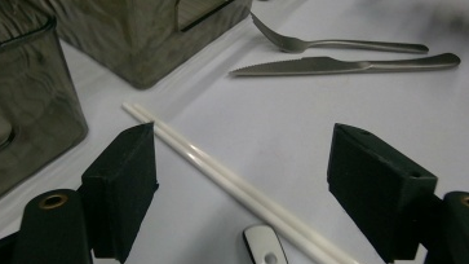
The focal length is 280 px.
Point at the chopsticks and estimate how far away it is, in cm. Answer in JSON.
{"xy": [229, 183], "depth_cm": 16.9}
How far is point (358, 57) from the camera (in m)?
0.263
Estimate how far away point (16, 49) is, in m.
0.112
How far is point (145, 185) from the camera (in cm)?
8.7
